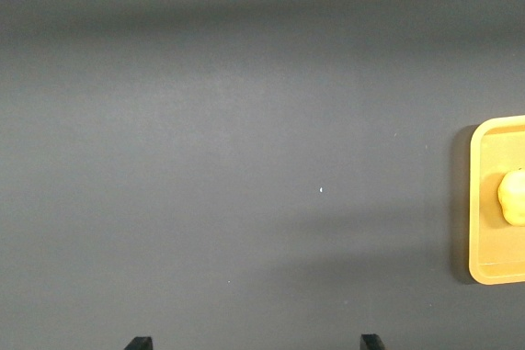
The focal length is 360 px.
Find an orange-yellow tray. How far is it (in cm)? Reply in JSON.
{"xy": [507, 253], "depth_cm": 59.0}
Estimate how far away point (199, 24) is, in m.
0.523
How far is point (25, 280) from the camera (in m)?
0.604
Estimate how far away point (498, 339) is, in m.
0.623
